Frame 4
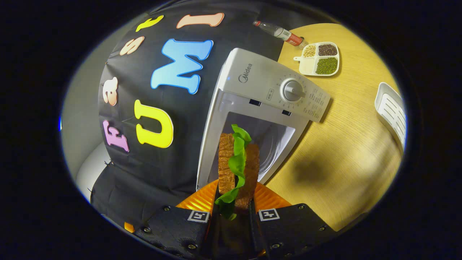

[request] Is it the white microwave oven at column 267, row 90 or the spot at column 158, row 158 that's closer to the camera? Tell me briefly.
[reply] The white microwave oven at column 267, row 90, by the look of it.
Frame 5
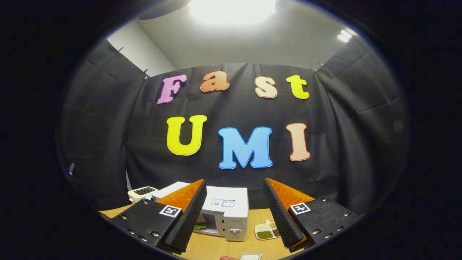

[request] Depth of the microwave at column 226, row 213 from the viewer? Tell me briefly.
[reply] Roughly 30.0 centimetres from the viewpoint.
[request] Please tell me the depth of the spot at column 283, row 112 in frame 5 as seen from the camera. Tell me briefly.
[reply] Close to 75.2 centimetres.
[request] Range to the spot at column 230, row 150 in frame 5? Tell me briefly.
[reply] Looks like 72.6 centimetres.
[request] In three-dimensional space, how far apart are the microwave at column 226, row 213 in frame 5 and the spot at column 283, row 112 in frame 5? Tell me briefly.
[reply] Looks like 76.3 centimetres.
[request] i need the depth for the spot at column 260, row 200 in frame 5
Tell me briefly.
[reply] Depth: 62.5 centimetres.
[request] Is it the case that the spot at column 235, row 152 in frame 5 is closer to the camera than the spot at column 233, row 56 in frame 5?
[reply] Yes
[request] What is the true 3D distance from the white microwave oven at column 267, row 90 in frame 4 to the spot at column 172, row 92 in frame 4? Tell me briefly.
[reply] Best guess: 53.5 centimetres.
